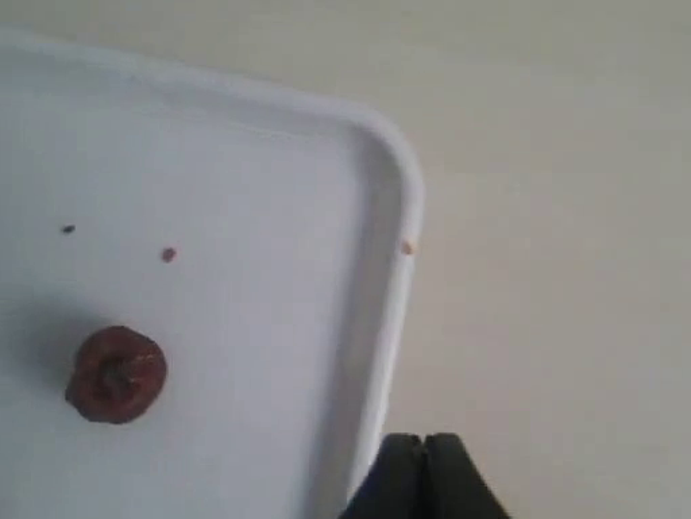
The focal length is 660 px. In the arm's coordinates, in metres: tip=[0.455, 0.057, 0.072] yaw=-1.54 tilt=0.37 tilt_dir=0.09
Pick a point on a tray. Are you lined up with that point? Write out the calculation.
Tray: at (282, 195)
Spot straight below the gripper: (418, 402)
Error right in the image ~ -0.046 m
Error up in the image ~ 0.066 m
Image right, in the arm's axes = (cos(yaw), sin(yaw)) = (cos(-1.54), sin(-1.54)) = (0.031, -1.000)
Image up, in the arm's axes = (-sin(yaw), cos(yaw)) = (1.000, 0.031)
Move = error right * image right + error up * image up = -0.046 * (0.031, -1.000) + 0.066 * (1.000, 0.031) = (0.065, 0.048) m
Target = tip + move = (0.455, 0.057) + (0.065, 0.048) = (0.520, 0.105) m
Distance to move = sqrt(0.065**2 + 0.048**2) = 0.081 m
Lined up (within 0.02 m)? 0.081 >= 0.02, so no
